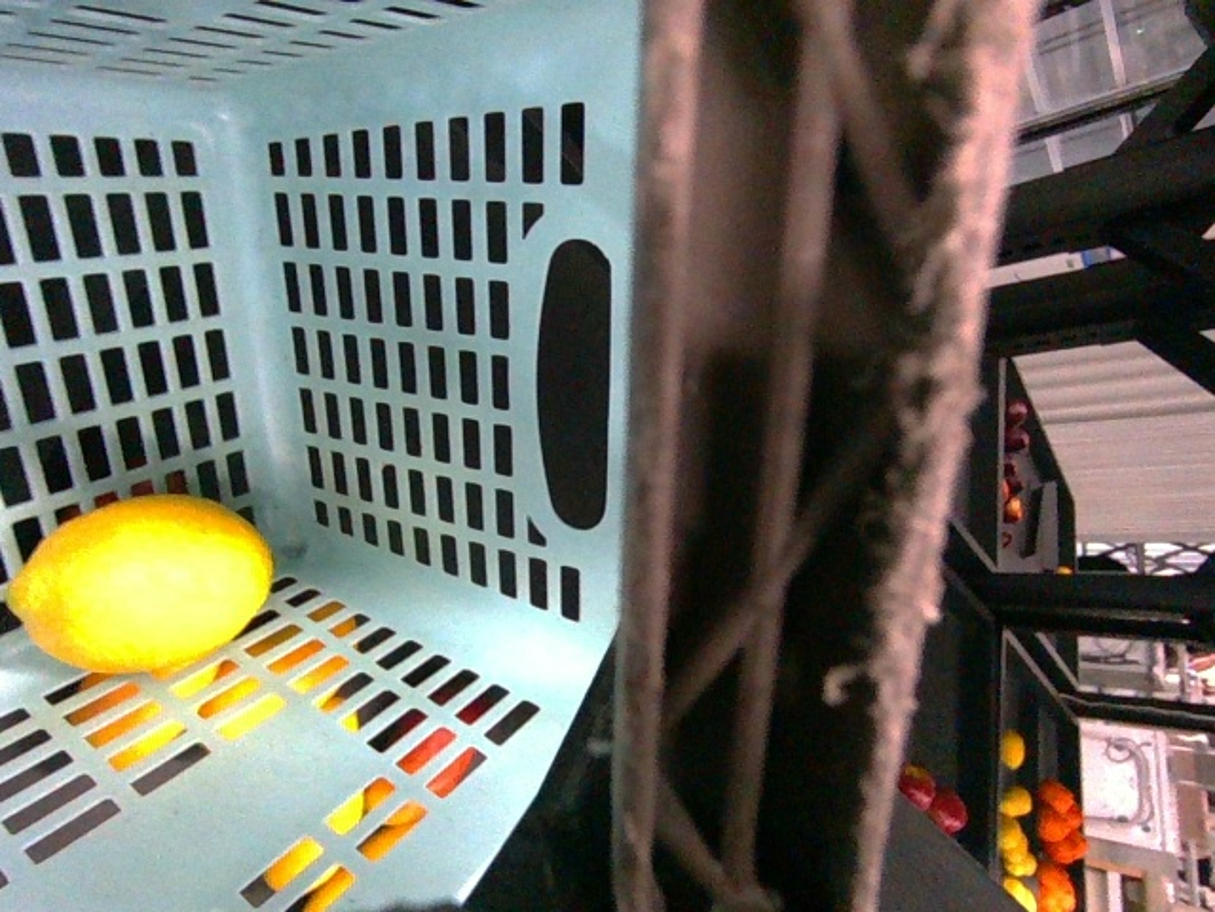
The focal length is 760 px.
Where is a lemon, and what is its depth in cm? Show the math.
Location: (141, 584)
Edge pixels: (132, 499), (147, 670)
Size in pixels = √((147 − 132)² + (670 − 499)²) = 172 px
True size ≈ 5.9 cm
Distance = focal length × true size / size in pixels = 760 × 5.9 / 172 = 26.1 cm
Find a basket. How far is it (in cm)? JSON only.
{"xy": [314, 238], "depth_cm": 29.1}
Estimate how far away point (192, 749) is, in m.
0.251
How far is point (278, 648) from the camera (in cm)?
29.2
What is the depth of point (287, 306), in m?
0.310
